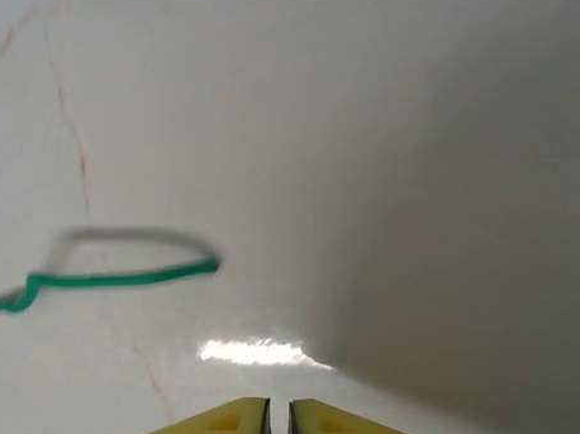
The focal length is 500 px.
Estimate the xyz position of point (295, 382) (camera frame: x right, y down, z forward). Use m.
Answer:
(0.001, 0.036, 0.107)

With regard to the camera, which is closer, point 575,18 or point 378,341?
point 575,18

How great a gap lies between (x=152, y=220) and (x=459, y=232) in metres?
0.065

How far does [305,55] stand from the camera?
0.092 m

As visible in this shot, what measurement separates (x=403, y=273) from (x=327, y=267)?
15mm

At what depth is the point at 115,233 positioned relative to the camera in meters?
0.117

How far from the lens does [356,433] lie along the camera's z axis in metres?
0.075

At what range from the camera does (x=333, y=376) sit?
103mm

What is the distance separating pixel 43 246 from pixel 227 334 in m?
0.056

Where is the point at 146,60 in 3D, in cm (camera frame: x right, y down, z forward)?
(-3.0, -3.3, 10.4)

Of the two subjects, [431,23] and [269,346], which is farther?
[269,346]

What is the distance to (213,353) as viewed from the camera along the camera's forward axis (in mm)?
114

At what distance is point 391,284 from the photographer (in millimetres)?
95

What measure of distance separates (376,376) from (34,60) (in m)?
0.104

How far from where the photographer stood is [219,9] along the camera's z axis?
3.77 inches

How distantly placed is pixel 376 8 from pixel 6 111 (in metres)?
0.092

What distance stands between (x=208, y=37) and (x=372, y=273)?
56mm

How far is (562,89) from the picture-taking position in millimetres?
78

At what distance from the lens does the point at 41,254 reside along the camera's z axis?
127 mm

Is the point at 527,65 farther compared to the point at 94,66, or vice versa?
the point at 94,66

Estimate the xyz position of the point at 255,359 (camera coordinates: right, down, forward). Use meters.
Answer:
(-0.008, 0.032, 0.110)
